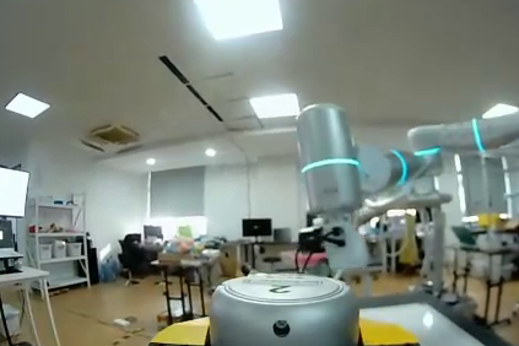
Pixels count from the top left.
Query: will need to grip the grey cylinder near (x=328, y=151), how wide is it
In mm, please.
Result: 95 millimeters.
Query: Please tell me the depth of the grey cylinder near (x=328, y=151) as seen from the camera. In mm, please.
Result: 415 millimeters.
